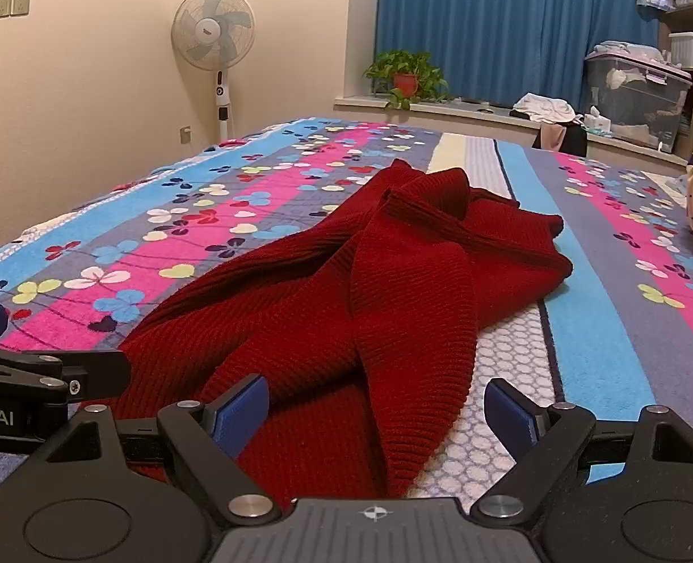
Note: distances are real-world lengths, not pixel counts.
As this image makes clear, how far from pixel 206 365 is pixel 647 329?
0.483m

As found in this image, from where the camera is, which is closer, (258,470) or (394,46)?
(258,470)

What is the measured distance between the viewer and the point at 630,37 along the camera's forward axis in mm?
1948

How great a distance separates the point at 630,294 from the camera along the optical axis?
502 mm

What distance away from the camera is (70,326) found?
0.378 meters

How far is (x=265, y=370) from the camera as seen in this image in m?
0.289

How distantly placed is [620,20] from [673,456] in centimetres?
301.9

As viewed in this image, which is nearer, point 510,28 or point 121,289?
point 121,289

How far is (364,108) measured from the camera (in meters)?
2.069

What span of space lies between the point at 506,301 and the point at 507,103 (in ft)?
7.946

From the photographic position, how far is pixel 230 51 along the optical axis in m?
1.835

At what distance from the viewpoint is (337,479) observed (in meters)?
0.247

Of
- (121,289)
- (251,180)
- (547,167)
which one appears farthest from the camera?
(547,167)

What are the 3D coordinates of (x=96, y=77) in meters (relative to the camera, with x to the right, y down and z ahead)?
(-1.078, -0.858, 1.430)

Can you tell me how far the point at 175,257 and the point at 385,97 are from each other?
1931 mm

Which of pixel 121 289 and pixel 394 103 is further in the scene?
pixel 394 103

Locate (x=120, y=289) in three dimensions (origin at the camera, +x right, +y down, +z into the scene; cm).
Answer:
(-26.6, 0.9, 45.0)

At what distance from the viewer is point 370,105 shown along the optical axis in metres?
2.045

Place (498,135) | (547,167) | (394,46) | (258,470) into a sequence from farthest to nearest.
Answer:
1. (394,46)
2. (498,135)
3. (547,167)
4. (258,470)

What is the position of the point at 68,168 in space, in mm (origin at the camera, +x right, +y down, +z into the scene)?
(-1146, -456, 1428)

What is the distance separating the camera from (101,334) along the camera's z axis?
373 mm

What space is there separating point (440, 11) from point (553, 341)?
2591 mm

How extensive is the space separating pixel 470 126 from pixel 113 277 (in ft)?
6.319
